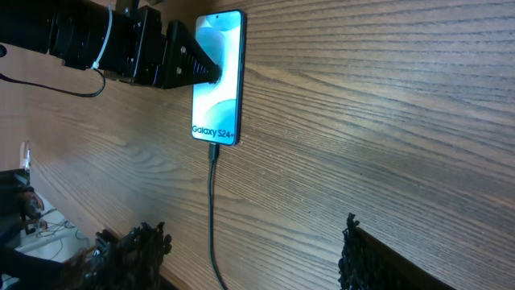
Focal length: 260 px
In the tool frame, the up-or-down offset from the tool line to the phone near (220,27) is 3 in up.
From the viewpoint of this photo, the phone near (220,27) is 12 in away.
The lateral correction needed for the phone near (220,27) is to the left.
